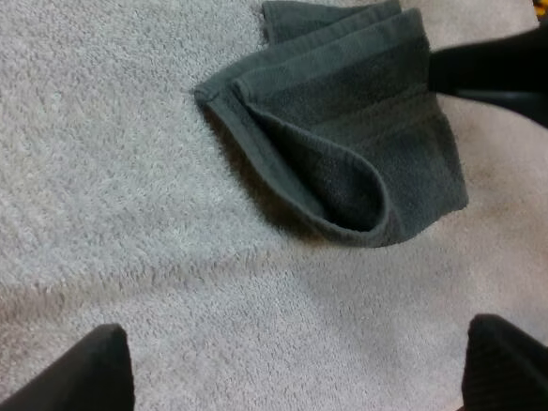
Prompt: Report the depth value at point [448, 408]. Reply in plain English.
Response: The scene depth at point [448, 408] is 39.8 centimeters.

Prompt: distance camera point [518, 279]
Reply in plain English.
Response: Point [518, 279] appears at a camera distance of 49.2 centimeters.

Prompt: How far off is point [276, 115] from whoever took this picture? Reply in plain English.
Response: From the lens, point [276, 115] is about 33.9 centimeters away.

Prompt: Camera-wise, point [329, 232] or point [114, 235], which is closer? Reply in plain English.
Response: Of point [114, 235] and point [329, 232], the one nearer the lens is point [114, 235].

